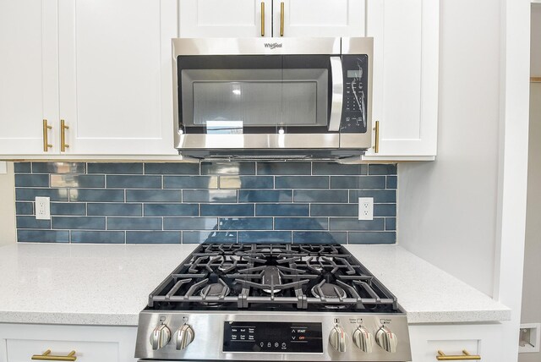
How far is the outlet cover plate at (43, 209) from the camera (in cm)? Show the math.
Edges: (42, 196), (42, 219)
Real size ~ 12.1 cm
Apparent size = 219 - 196 = 23 px
Focal length ~ 290 px
Distance = focal length * real size / apparent size = 290 * 12.1 / 23 = 152.6 cm
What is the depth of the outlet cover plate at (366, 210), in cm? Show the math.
Edges: (365, 197), (365, 220)
Real size ~ 12.1 cm
Apparent size = 220 - 197 = 23 px
Distance = focal length * real size / apparent size = 290 * 12.1 / 23 = 152.6 cm
